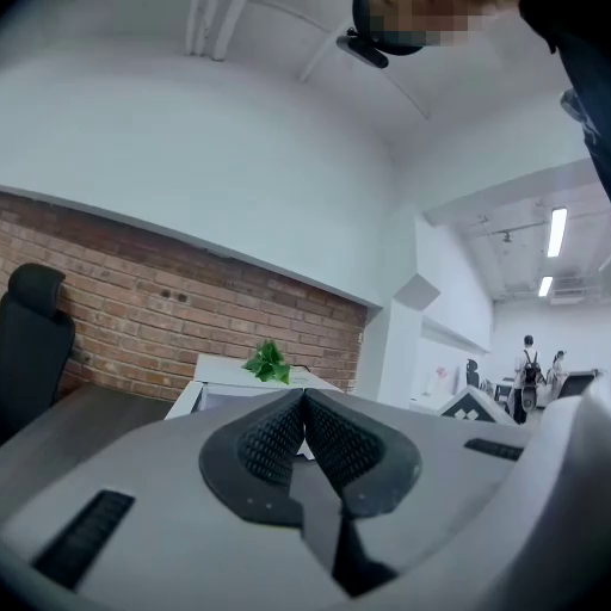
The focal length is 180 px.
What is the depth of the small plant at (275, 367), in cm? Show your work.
True size ≈ 12.9 cm
Endpoints: (255, 351), (289, 378)
Apparent size = sqrt((289 - 255)^2 + (378 - 351)^2) = 43 px
Distance from the camera = focal length * true size / apparent size = 180 * 12.9 / 43 = 54.0 cm
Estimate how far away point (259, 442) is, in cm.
6.5
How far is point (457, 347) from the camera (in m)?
2.228
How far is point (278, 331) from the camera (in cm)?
83.8
